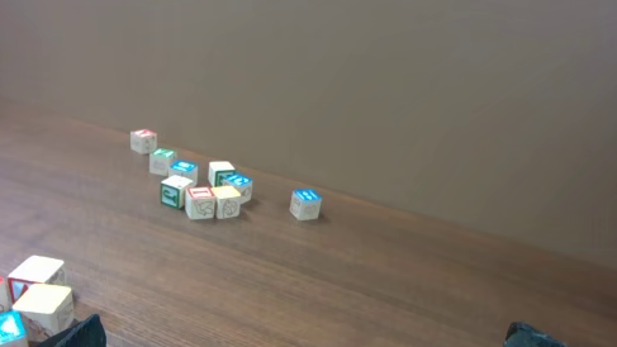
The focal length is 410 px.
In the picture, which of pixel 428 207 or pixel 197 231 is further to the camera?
pixel 428 207

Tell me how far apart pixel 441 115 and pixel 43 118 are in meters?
0.68

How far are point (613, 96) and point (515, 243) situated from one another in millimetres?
225

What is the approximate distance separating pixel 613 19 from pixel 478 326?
382mm

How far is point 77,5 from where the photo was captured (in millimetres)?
679

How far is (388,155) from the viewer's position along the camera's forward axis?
0.61 metres

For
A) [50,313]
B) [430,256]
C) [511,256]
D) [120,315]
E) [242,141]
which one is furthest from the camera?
[242,141]

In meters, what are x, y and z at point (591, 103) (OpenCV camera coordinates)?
(0.350, -0.087, 0.512)

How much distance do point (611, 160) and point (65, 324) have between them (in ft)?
2.07

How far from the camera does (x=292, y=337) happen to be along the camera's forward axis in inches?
13.67

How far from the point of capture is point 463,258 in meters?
0.52

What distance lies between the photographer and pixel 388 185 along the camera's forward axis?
62.6 centimetres

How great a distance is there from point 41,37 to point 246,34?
0.39 meters

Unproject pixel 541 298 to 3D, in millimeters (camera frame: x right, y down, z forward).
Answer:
(269, 144, 468)

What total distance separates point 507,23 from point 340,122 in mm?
247

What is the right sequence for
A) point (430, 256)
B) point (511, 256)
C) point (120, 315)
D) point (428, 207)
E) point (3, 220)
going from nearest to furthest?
point (120, 315) → point (3, 220) → point (430, 256) → point (511, 256) → point (428, 207)

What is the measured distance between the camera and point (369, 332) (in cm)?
36.8

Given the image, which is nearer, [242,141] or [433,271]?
[433,271]

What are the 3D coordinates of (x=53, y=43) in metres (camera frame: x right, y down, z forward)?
(-0.445, -0.227, 0.718)

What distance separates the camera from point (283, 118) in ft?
2.10

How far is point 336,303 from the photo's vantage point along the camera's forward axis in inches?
15.69

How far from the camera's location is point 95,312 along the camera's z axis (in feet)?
1.10

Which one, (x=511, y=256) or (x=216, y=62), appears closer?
(x=511, y=256)
